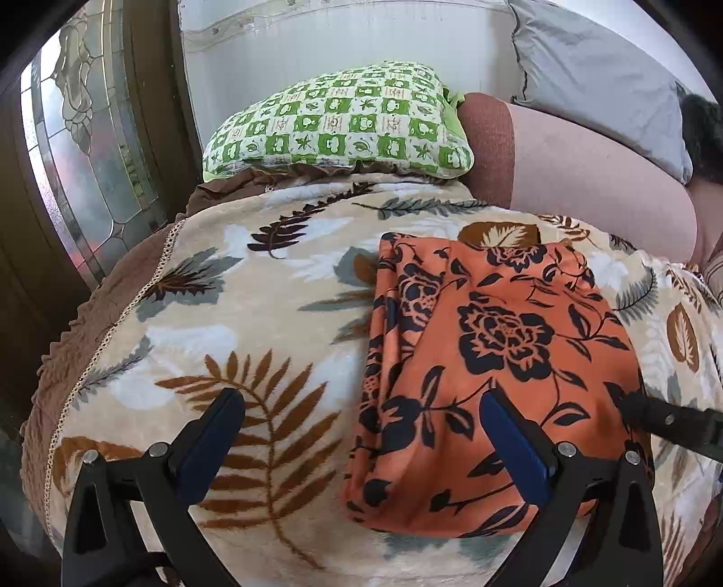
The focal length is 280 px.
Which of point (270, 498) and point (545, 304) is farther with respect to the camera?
point (545, 304)

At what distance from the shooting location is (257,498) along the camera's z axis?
13.7 centimetres

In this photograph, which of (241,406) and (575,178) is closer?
(241,406)

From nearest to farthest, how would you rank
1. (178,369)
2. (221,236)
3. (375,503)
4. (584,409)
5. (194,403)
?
(375,503)
(584,409)
(194,403)
(178,369)
(221,236)

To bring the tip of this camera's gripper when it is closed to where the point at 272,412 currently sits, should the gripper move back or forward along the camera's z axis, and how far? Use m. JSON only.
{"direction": "forward", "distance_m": 0.054}

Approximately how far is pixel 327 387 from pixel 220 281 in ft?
0.63

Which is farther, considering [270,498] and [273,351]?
[273,351]

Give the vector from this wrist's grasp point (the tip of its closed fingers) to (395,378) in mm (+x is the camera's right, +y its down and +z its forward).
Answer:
(20, 3, 22)

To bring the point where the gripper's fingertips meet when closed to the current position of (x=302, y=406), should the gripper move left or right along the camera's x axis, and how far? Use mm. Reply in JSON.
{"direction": "left", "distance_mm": 41}

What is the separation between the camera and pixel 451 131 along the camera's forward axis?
38.0 cm

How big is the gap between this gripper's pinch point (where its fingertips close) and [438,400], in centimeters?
4.1

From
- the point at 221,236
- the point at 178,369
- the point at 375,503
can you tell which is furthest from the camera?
the point at 221,236

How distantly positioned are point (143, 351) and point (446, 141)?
48.5 cm

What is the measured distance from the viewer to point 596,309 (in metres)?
0.18

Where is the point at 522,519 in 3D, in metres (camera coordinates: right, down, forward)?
(0.080, 0.102, 0.089)

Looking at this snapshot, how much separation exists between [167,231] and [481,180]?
53.9 cm

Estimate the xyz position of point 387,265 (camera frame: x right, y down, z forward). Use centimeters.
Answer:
(2.3, -3.8, 23.1)

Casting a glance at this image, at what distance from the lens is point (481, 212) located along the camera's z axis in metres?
0.40

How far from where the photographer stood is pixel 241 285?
11.29 inches

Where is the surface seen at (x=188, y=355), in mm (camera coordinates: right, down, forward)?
(-159, 41, 221)

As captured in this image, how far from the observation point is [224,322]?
24.9 centimetres

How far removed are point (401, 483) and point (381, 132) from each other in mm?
440

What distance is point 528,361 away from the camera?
149 mm

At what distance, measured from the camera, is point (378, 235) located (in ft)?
1.08

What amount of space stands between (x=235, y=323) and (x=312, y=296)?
8.0 cm

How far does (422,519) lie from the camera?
0.10 metres

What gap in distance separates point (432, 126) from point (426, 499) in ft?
1.48
